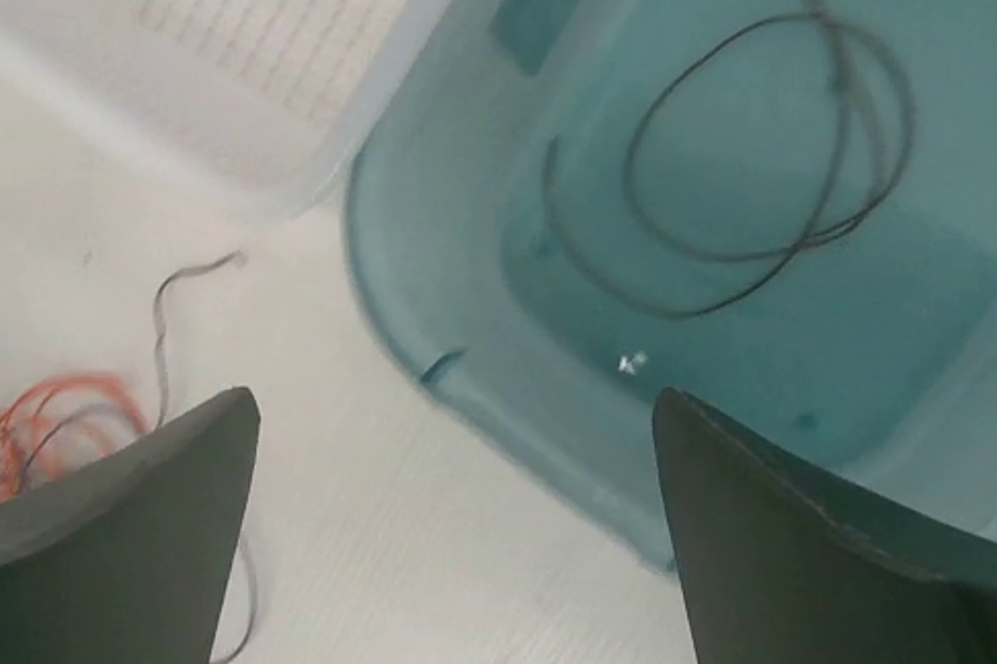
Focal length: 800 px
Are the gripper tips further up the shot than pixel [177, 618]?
yes
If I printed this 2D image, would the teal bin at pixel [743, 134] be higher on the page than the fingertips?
yes
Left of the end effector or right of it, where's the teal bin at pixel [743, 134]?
right
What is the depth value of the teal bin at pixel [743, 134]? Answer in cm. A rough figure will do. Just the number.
34
